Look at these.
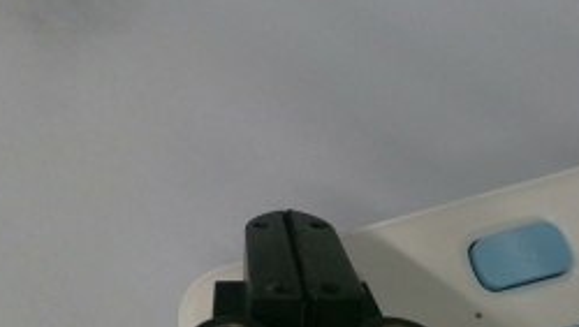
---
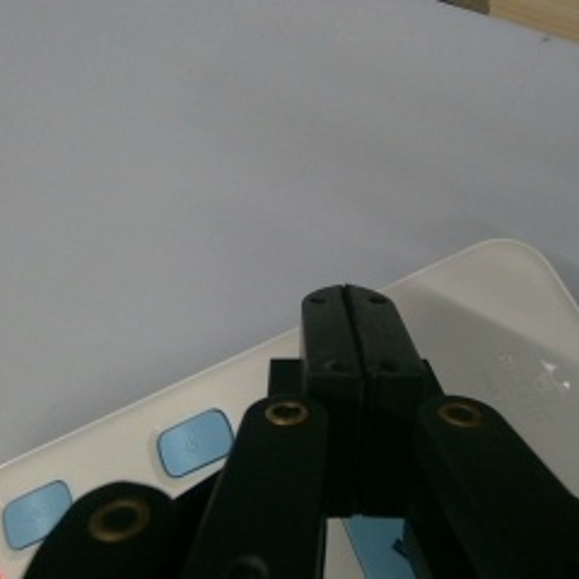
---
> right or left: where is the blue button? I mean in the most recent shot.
left
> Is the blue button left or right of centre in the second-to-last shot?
right
